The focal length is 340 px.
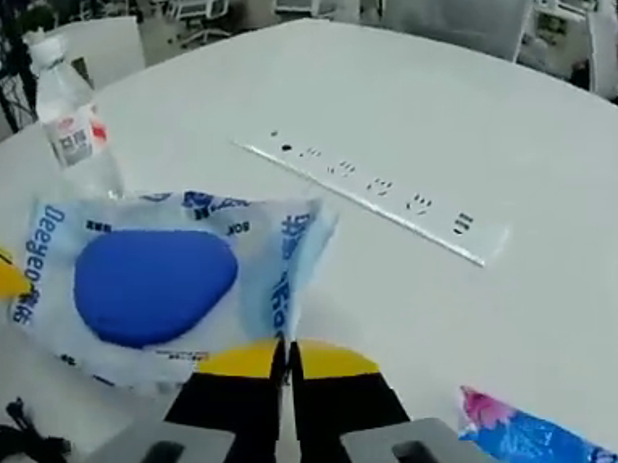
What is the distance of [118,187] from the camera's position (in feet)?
0.823

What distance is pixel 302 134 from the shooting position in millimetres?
305

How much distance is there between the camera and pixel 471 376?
17.2 centimetres

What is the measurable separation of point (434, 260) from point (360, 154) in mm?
117

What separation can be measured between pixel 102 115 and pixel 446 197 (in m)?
0.373

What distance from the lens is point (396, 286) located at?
0.210 meters

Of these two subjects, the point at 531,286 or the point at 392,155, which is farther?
the point at 392,155

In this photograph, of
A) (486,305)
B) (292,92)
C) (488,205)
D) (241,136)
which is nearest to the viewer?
(486,305)

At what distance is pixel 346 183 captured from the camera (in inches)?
10.47

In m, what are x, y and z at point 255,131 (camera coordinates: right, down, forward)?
(-0.049, -0.093, 0.307)

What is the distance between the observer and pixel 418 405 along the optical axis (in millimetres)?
163

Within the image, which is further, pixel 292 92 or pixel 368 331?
pixel 292 92

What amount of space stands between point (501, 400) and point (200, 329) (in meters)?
0.176

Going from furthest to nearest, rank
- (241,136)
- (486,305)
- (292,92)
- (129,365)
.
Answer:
1. (292,92)
2. (241,136)
3. (486,305)
4. (129,365)

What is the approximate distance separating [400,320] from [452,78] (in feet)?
1.166

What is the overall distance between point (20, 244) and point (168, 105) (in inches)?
8.62

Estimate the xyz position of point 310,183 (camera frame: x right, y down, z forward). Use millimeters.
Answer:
(1, -37, 265)

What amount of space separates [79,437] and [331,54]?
19.51 inches

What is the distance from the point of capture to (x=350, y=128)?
31.3 centimetres

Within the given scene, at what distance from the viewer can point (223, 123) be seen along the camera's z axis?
315mm

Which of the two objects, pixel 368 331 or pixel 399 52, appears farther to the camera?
pixel 399 52

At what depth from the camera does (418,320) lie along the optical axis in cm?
19.6

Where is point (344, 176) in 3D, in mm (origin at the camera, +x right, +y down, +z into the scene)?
(29, -43, 271)
